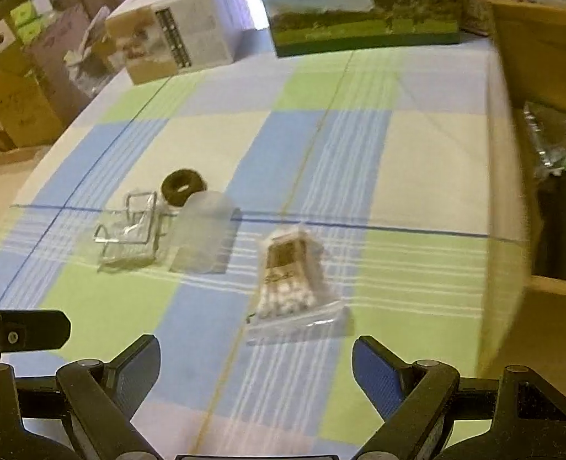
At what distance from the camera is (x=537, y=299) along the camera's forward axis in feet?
0.447

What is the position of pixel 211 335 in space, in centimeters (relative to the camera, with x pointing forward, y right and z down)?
(30.1, -5.4, 7.9)

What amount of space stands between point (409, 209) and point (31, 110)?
1.226m

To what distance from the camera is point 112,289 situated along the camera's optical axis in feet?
1.163

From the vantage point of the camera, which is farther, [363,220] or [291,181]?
[291,181]

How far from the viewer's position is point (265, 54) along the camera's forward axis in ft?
1.969

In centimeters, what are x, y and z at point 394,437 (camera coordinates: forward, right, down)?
(6.4, 2.0, 3.6)

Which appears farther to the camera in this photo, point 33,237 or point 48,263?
point 33,237

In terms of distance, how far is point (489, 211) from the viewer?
12.65 inches

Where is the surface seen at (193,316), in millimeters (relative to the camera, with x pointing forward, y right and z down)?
(317, -71, 68)

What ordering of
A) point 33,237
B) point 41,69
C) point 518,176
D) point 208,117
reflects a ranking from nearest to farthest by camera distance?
point 518,176 → point 33,237 → point 208,117 → point 41,69

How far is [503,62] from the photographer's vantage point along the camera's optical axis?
1.197ft

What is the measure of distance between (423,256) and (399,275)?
0.088ft

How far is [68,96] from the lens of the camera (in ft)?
3.750

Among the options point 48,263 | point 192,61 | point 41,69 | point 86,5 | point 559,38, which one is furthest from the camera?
point 86,5

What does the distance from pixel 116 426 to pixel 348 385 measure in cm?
21.3

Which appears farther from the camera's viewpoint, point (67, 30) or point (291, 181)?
point (67, 30)

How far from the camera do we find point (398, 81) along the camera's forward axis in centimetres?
47.7

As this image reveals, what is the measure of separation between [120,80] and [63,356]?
537 mm

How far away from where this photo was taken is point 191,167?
45.0cm

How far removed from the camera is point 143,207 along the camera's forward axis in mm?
421

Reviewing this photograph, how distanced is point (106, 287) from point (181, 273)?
0.252 feet

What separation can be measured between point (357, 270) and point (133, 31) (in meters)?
0.508
